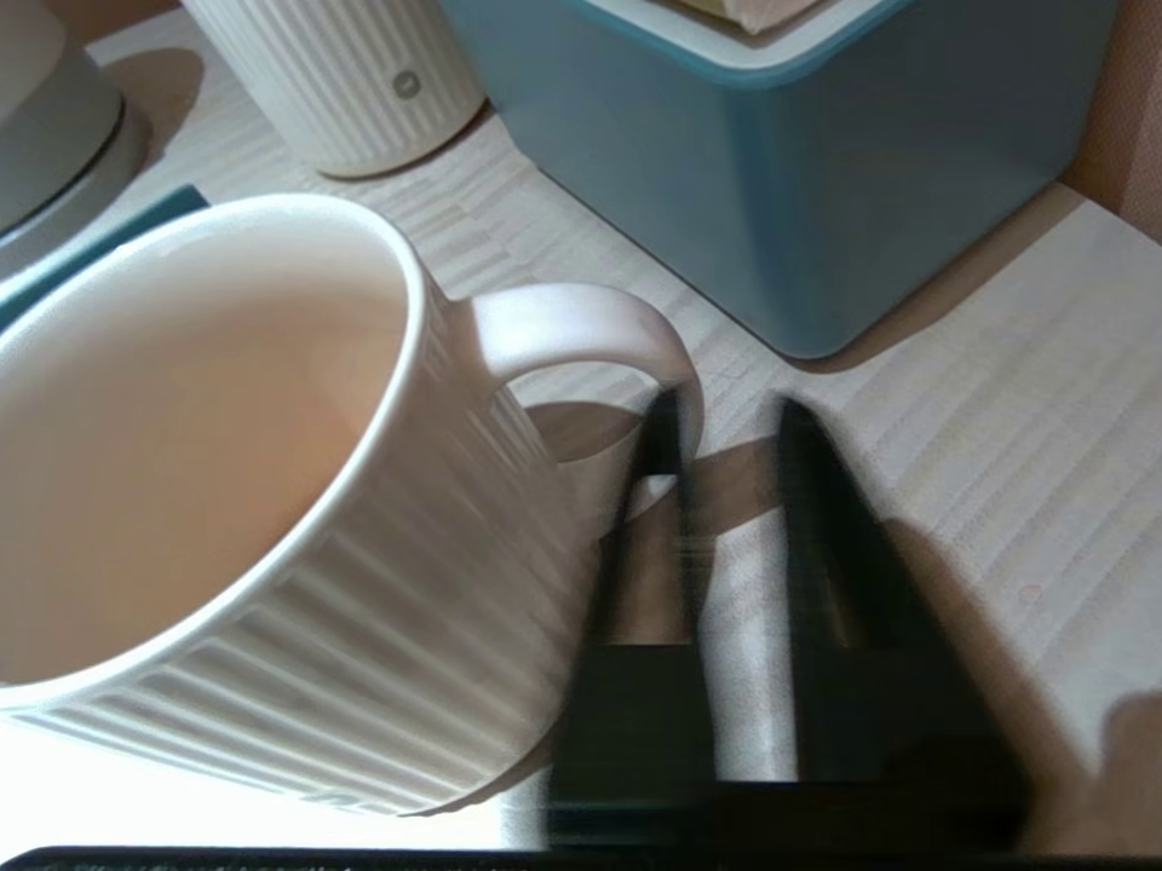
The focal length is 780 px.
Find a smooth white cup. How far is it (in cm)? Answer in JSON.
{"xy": [246, 536], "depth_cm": 17.0}
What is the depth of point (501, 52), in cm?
22.2
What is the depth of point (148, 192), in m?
0.346
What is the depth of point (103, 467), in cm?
14.4
